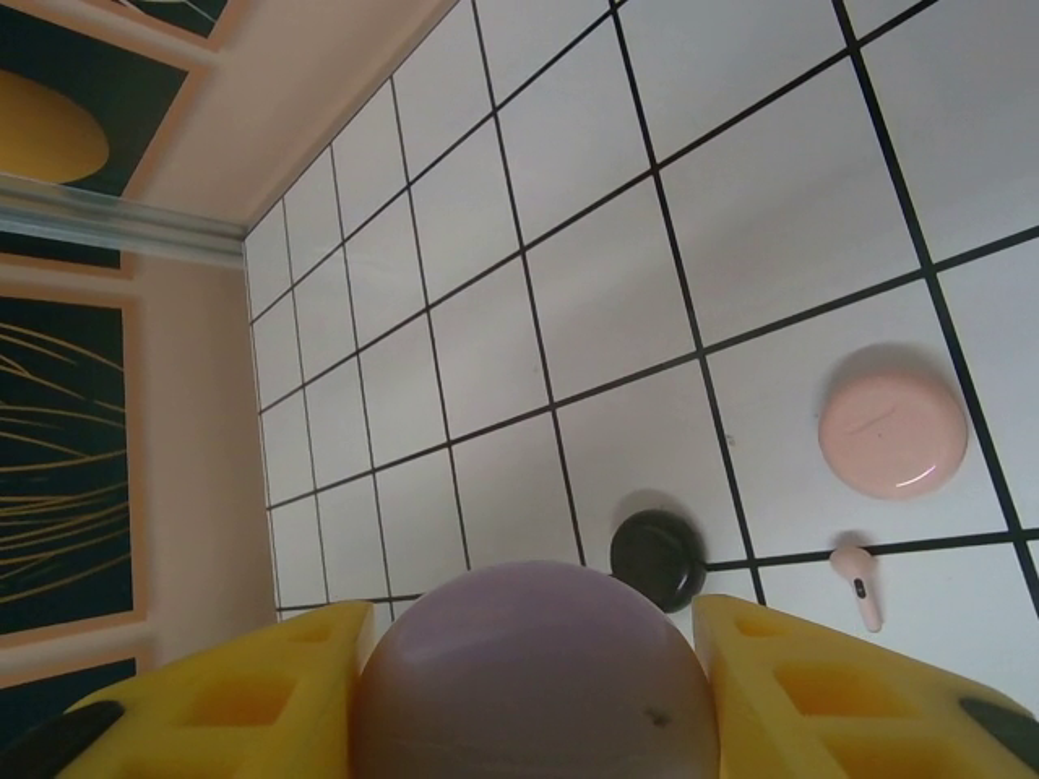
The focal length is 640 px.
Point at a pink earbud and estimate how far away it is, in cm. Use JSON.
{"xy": [857, 580], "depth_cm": 24.7}
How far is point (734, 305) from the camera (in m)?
0.297
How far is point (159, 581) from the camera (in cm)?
62.7
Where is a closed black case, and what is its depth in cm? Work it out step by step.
Location: (656, 560)
Opposite edges: (611, 560), (707, 560)
Span in the image = 707 - 611 = 96 px
Real span ≈ 4.7 cm
Depth = focal length × real span / span in the image = 640 × 4.7 / 96 = 31.3 cm
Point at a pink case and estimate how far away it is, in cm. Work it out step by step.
Location: (893, 430)
Opposite edges: (892, 370), (892, 499)
Span in the image = 499 - 370 = 129 px
Real span ≈ 4.7 cm
Depth = focal length × real span / span in the image = 640 × 4.7 / 129 = 23.3 cm
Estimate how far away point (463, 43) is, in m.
0.443
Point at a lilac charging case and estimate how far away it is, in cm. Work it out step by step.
Location: (536, 674)
Opposite edges: (367, 670), (700, 670)
Span in the image = 700 - 367 = 333 px
Real span ≈ 4.2 cm
Depth = focal length × real span / span in the image = 640 × 4.2 / 333 = 8.1 cm
